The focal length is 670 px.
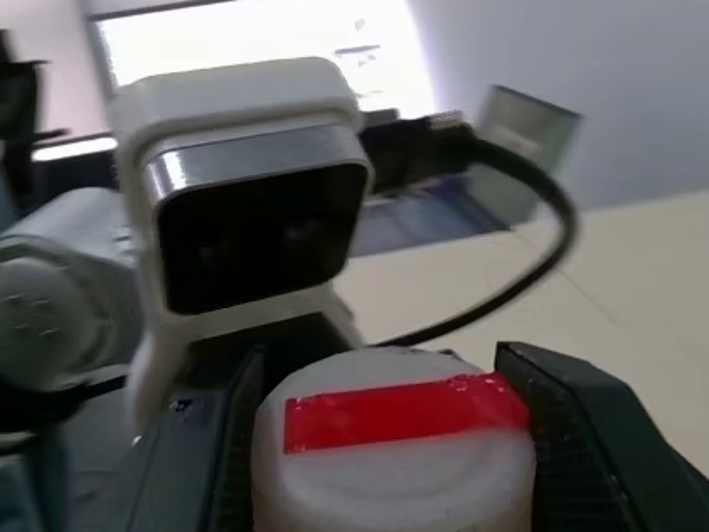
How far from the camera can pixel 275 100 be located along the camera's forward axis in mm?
113

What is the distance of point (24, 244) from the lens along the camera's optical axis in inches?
7.77

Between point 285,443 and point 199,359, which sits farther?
point 199,359

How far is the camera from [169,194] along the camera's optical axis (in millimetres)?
106

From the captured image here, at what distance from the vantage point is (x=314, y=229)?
12.6 centimetres

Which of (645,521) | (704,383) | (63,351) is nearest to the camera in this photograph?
(645,521)

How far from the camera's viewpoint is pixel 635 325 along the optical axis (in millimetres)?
503

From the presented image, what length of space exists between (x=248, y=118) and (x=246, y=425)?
0.182 ft

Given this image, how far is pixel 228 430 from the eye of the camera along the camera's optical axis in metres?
0.071

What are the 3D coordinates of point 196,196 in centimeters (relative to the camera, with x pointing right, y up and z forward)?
(-2.6, 1.1, 10.8)

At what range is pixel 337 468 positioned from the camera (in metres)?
0.077

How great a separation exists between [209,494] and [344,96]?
0.248 feet

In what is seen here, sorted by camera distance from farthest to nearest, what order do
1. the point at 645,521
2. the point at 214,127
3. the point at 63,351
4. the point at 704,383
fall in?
the point at 704,383, the point at 63,351, the point at 214,127, the point at 645,521

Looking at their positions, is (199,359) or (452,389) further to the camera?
(199,359)

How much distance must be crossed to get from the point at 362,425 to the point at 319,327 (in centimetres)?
7.0

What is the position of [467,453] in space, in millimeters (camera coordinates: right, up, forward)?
(13, -23, 80)

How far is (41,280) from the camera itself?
199 mm

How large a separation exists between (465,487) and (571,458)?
0.012m

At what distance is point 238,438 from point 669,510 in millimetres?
45

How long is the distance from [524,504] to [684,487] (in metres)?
0.020

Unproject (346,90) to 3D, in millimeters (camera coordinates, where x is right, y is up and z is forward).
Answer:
(-2, 31, 118)

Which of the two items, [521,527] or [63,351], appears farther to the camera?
[63,351]

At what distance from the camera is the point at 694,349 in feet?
1.539
